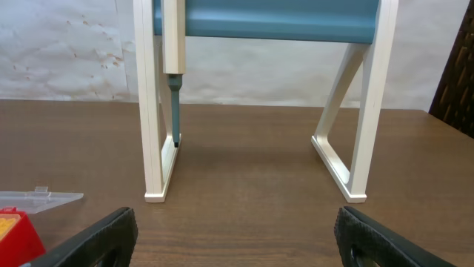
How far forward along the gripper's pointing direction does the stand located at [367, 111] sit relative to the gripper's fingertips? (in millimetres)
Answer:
199 mm along the approach axis.
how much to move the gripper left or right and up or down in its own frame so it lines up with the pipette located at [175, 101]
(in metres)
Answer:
The in-plane displacement from the gripper axis to the pipette located at [175, 101] amounts to 0.107 m left and 0.068 m down.
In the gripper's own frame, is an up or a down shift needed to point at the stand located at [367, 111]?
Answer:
In the tool frame, pointing straight at the stand located at [367, 111] requires the gripper to move down.
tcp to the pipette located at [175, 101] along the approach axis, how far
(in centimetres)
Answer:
30.7 cm along the approach axis.
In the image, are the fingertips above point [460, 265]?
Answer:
Yes.
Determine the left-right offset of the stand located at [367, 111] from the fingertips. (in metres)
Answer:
Something like 0.154 m right.
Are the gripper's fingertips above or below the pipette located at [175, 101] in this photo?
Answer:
In the photo, the gripper's fingertips are below the pipette located at [175, 101].
